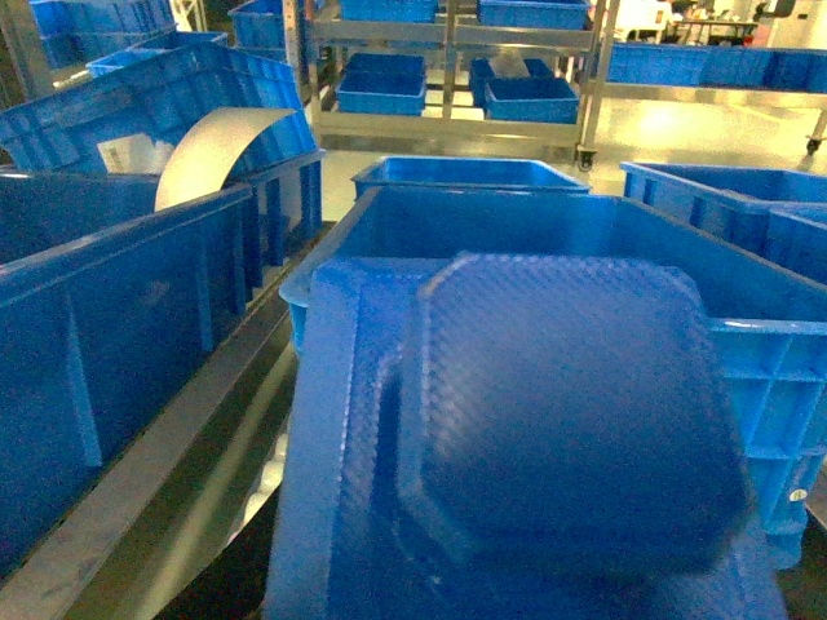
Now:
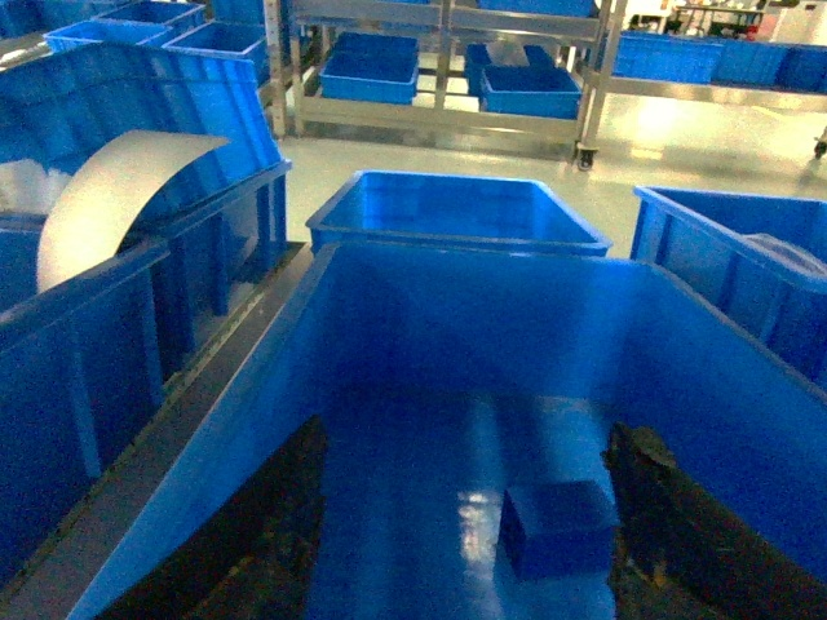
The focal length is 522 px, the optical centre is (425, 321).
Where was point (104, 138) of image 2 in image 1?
[199, 114]
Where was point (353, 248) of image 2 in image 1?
[389, 190]
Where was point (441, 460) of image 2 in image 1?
hidden
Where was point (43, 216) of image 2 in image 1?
[152, 173]
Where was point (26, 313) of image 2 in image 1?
[175, 210]
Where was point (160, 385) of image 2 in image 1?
[244, 302]
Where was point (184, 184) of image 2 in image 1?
[255, 152]
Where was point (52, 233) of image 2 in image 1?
[171, 174]
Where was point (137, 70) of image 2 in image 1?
[222, 65]
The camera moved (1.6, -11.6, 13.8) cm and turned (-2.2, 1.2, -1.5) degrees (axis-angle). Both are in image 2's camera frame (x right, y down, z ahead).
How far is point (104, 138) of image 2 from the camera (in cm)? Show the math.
Match in image 1: (199, 114)
Lens distortion: small
Corrected for the turn = (199, 114) rotated by (2.2, -1.2, 1.5) degrees = (188, 82)
Shift in x = 188 − 104 = 84 px
Pixels from centre = 188 − 425 = -237 px
Depth = (focal length × move right − pixels from centre × move ahead) ÷ shift = (522 × 1.6 − (-237) × 13.8) ÷ 84 = (835.2 − (-3270.6)) ÷ 84 = 4105.8 ÷ 84 = 48.9 cm
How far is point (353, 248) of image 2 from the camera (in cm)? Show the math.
Match in image 1: (389, 190)
Lens distortion: small
Corrected for the turn = (389, 190) rotated by (2.2, -1.2, 1.5) degrees = (381, 167)
Shift in y = 167 − 248 = -81 px
Pixels from centre = 167 − 321 = -154 px
Depth = (focal length × move down − pixels from centre × move ahead) ÷ shift = (522 × (-11.6) − (-154) × 13.8) ÷ (-81) = (-6055.2 − (-2125.2)) ÷ (-81) = -3930 ÷ (-81) = 48.5 cm
